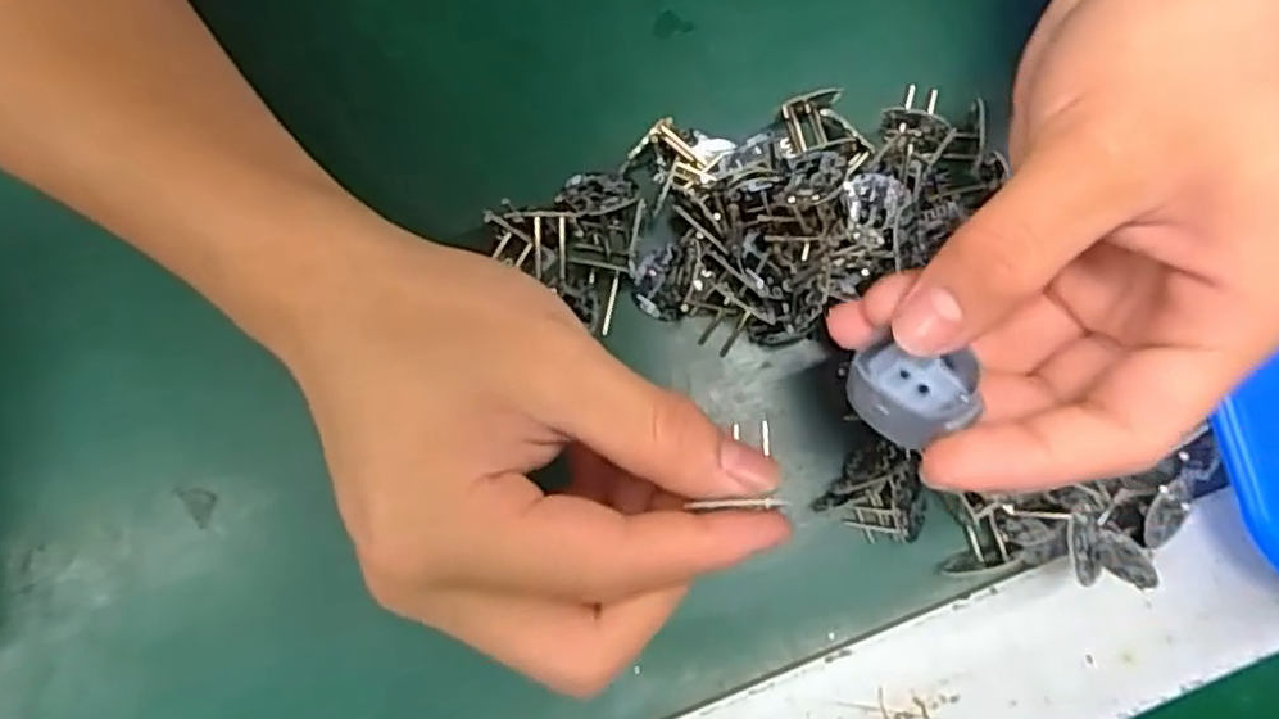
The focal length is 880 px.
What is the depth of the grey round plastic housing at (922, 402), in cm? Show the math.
Edge pixels: (846, 395), (980, 395)
Actual size ≈ 3.0 cm
Size in the image = 980 - 846 = 134 px
Distance = focal length · actual size / size in the image = 880 · 3.0 / 134 = 19.7 cm
